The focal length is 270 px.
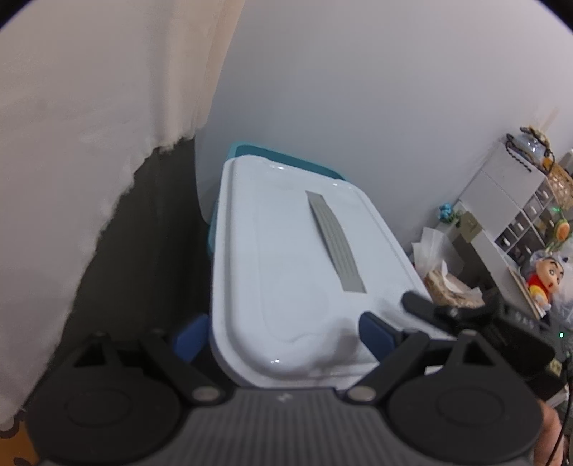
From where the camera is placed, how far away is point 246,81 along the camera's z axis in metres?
0.38

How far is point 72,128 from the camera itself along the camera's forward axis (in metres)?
0.08

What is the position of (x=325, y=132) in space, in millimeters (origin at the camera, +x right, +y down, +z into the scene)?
(78, -219, 445)

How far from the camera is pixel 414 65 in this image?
34.1cm

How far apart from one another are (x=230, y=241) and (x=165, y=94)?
0.15 m

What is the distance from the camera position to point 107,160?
122 millimetres

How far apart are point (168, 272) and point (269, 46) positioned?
0.38 m

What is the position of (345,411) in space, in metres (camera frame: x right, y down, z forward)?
(0.015, 0.037, 0.053)

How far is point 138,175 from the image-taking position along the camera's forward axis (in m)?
0.18

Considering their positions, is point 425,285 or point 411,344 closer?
point 411,344

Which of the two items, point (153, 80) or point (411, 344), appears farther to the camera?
point (153, 80)

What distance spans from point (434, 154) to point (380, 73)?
0.678ft

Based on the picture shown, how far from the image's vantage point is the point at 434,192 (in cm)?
52.2

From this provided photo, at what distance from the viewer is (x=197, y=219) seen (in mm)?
440

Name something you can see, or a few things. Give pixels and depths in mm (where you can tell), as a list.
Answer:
- white lid [287,258]
- white drawer shelf [509,201]
- cream curtain [90,161]: 102 mm
- tissue pack [444,283]: 443 mm
- teal storage box [287,158]
- cartoon figurine [544,283]

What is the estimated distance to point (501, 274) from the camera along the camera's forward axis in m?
0.36

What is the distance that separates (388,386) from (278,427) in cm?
3.3

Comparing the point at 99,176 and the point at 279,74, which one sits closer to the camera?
the point at 99,176
